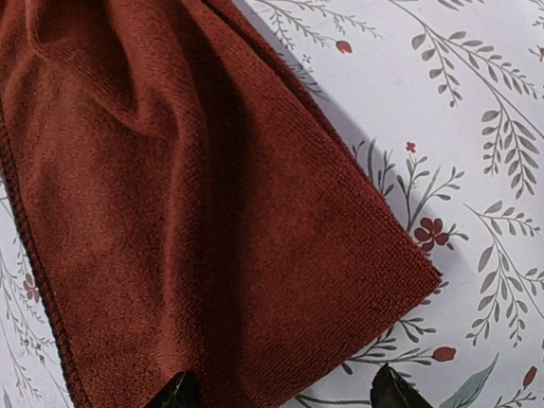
What's the range from the camera to the dark red towel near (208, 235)?
a. 2.3 centimetres
b. 10.0 centimetres
c. 4.8 centimetres
d. 20.9 centimetres
b
Need the left-right offset of the dark red towel wrt the fingertips.
a. left by 2.4 centimetres
b. right by 2.4 centimetres
a
To point directly at the dark red towel, which way does the arm need to shift in the wrist camera view, upward or downward?
a. up
b. down
a
